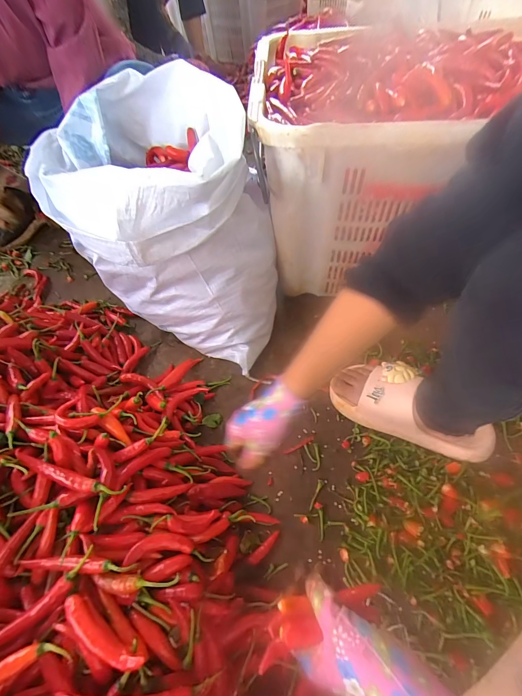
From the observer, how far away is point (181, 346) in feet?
2.22

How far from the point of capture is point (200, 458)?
50.2 cm

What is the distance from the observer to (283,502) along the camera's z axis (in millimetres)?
498

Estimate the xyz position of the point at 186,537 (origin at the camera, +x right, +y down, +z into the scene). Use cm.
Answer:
(-9.6, 24.4, 40.9)

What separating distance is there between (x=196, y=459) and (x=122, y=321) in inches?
14.15

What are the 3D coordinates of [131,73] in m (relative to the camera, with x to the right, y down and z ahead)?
(-0.219, -0.463, 0.536)

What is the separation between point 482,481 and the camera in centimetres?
48.8

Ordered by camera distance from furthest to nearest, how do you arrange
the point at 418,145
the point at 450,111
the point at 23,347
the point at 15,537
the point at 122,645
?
the point at 23,347 > the point at 450,111 > the point at 418,145 > the point at 15,537 > the point at 122,645

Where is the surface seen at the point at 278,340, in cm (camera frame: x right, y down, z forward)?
(3.6, -1.6, 67.1)

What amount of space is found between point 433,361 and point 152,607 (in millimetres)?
587

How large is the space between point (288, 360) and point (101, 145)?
51.0cm

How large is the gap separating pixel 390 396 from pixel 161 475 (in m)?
0.37

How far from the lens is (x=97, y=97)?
507 mm

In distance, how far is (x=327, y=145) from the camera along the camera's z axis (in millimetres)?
425

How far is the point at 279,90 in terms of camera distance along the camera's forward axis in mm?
544

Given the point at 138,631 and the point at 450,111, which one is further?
the point at 450,111

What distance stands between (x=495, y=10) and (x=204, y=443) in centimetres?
143.9

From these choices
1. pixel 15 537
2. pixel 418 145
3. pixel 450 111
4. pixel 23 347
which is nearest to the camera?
pixel 15 537

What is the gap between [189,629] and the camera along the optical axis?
14.14 inches

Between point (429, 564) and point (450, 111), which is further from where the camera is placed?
point (450, 111)

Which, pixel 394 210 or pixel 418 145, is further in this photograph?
pixel 394 210

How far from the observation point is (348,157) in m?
0.45

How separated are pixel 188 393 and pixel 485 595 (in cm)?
51.3
